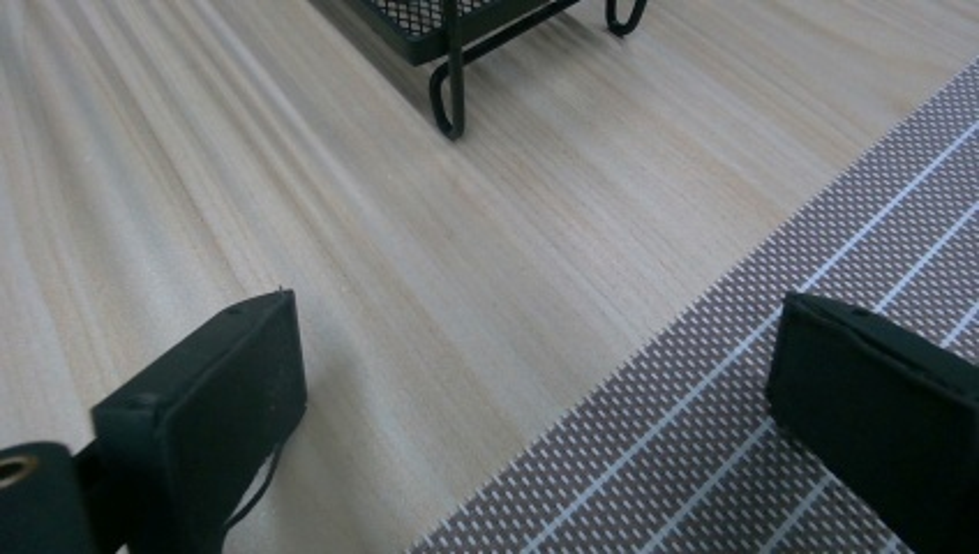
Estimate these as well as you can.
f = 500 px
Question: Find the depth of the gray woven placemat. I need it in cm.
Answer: 9.2 cm.

